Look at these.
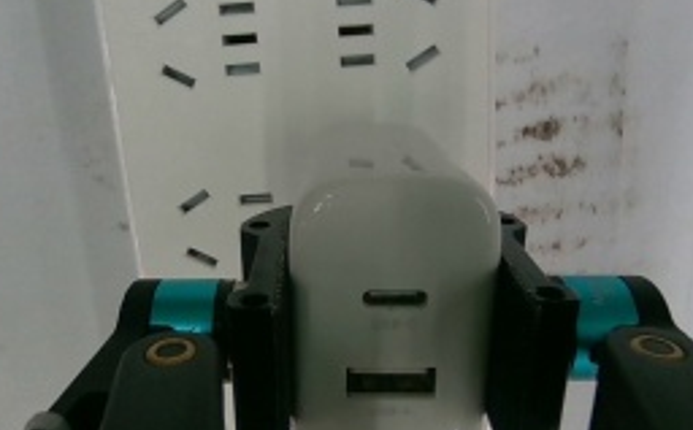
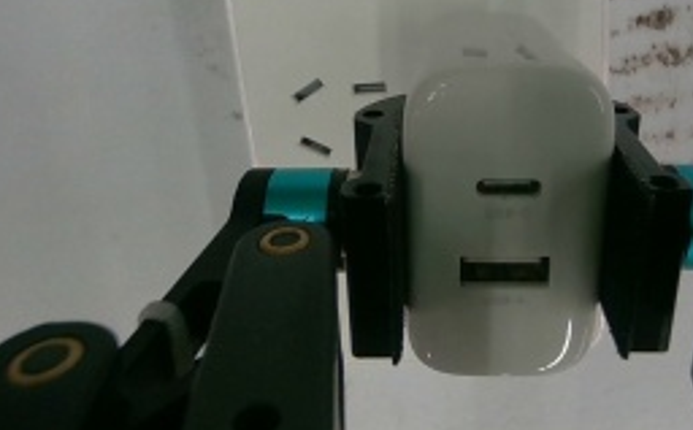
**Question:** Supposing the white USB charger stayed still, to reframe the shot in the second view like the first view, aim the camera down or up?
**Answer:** up

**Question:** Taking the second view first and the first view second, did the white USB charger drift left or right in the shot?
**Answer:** left

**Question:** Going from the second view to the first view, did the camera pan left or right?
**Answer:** right

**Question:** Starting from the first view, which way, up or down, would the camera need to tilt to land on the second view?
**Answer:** down

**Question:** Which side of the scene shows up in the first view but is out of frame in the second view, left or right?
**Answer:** right

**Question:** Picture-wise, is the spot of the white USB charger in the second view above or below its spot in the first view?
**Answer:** above

